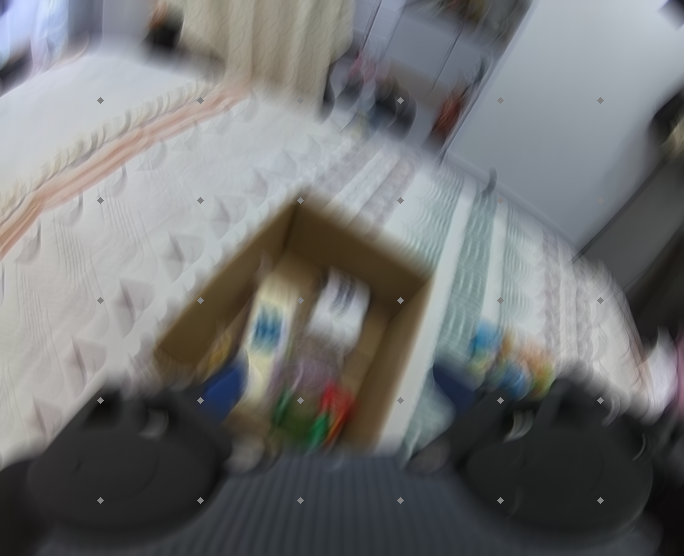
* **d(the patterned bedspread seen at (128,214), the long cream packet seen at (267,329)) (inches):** 9.9
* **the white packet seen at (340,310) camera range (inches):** 11.9
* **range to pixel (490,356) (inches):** 13.5
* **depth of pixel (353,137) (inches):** 23.1
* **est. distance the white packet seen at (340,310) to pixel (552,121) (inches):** 56.2
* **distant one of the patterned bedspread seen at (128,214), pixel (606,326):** pixel (606,326)
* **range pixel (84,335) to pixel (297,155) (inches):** 16.7
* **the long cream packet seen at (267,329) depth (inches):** 10.3
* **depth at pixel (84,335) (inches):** 9.3
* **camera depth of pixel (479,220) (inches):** 21.4
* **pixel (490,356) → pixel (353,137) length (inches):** 18.7
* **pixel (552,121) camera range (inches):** 41.2
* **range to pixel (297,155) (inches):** 20.0
